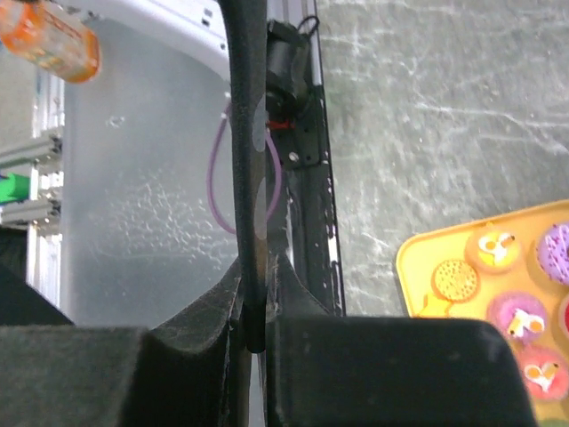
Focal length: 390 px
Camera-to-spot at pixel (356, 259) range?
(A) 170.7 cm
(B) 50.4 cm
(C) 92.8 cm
B
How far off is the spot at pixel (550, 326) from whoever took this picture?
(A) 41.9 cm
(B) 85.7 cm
A
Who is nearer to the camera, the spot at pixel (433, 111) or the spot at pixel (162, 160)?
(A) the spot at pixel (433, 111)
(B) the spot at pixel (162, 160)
A
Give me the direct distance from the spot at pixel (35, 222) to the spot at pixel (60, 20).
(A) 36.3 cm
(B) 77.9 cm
A
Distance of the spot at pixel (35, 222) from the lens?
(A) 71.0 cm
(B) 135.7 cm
A
